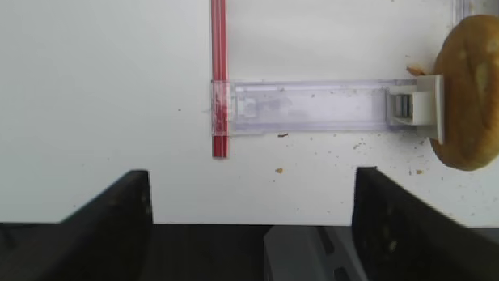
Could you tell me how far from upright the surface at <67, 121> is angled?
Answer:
90 degrees
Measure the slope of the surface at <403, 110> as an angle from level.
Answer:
87 degrees
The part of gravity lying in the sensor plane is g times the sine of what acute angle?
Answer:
9 degrees
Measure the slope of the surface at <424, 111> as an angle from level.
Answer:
22 degrees
